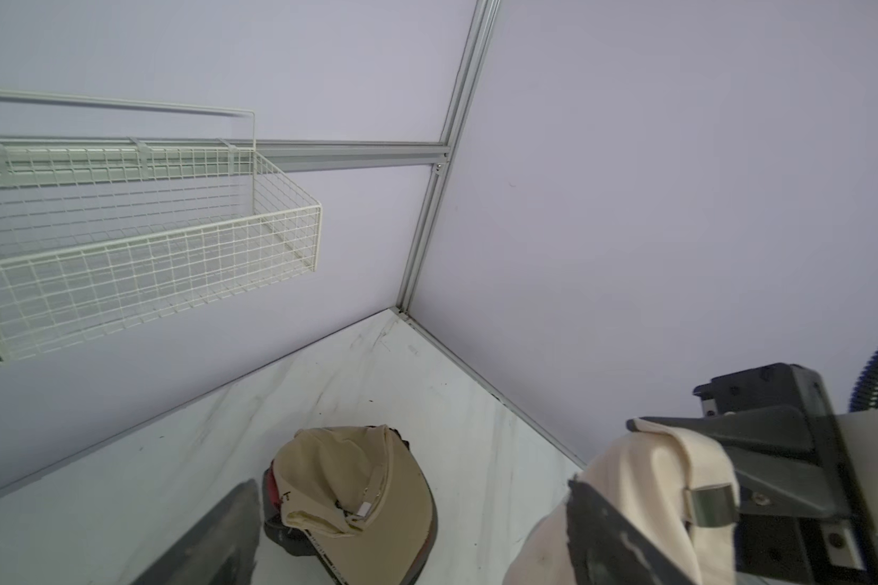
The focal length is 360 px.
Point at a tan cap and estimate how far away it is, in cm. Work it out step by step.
Location: (353, 487)
Edges: (297, 432), (415, 559)
Size in the image = √((415 − 297)² + (559 − 432)²) = 173 px
True size ≈ 22.6 cm
Distance from the camera = focal length × true size ÷ size in the image = 360 × 22.6 ÷ 173 = 47.0 cm
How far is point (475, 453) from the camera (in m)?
0.674
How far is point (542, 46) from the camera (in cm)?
61.7
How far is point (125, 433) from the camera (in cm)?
54.0
